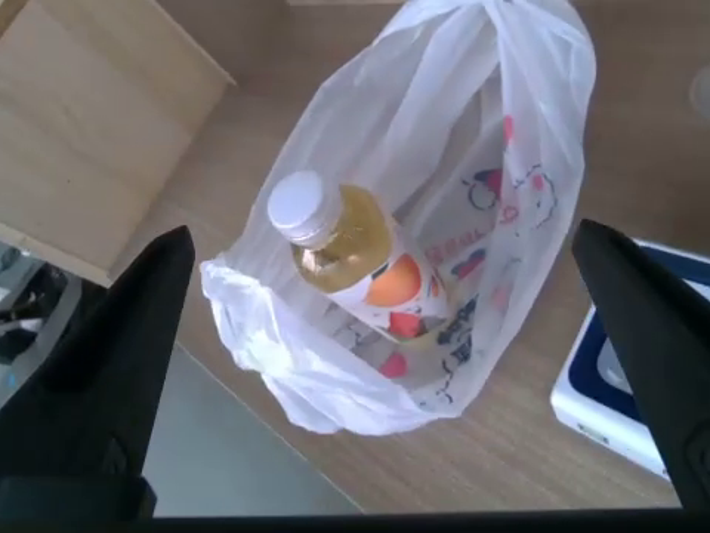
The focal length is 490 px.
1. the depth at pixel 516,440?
33.2 cm
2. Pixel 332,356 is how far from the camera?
28.8 cm
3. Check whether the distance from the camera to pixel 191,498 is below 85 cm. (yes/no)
no
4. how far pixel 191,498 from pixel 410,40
131.1 cm
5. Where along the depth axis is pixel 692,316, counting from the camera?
8.4 cm
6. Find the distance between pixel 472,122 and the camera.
44.6 cm
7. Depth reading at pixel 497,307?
32.8 cm
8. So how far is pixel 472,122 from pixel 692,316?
39.2 cm
